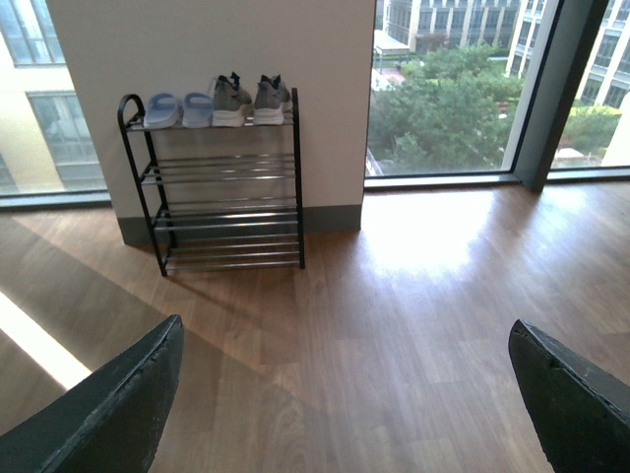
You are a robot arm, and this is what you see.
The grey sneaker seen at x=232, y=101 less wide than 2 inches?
nope

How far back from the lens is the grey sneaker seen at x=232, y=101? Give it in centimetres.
112.4 centimetres

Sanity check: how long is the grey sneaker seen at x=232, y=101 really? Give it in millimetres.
165 millimetres

